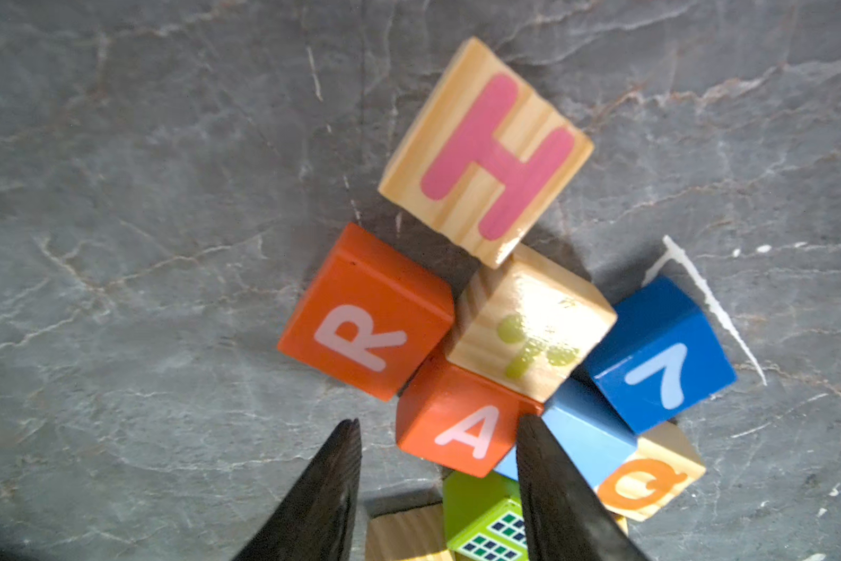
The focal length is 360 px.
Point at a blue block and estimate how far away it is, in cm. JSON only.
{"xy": [656, 367], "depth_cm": 8.9}
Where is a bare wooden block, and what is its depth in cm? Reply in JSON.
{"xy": [405, 541], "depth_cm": 12.2}
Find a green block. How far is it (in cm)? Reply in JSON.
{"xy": [483, 512], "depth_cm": 10.5}
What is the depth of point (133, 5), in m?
0.07
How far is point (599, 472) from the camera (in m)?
0.10
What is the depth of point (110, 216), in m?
0.08
